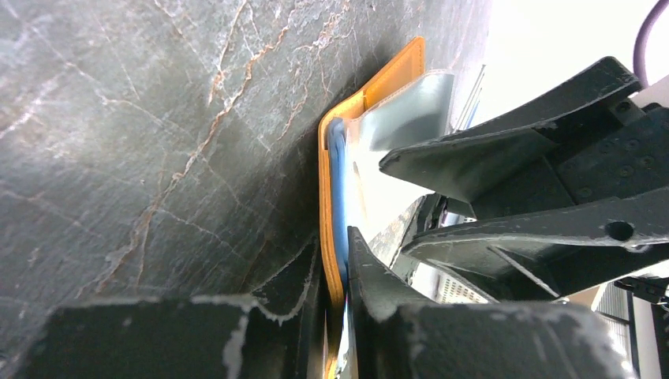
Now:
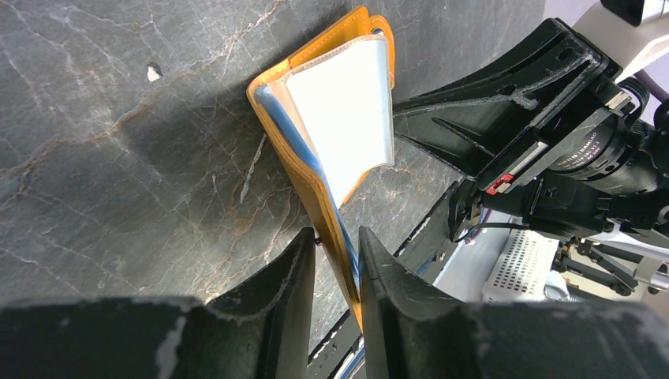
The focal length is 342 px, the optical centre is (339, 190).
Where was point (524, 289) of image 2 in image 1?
hidden
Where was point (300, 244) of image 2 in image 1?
on the gripper
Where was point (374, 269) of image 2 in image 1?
on the gripper
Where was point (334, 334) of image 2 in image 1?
out of view
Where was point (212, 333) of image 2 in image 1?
on the gripper
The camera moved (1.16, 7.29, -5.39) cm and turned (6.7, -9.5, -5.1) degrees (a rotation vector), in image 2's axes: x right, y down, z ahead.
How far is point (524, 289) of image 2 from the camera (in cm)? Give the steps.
Same point in image 1: hidden, so can't triangulate
Depth by eye ≈ 69.5 cm
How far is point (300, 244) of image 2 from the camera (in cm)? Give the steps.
Same point in image 1: it moves with the camera, so can't triangulate
Depth by eye ≈ 11.6 cm
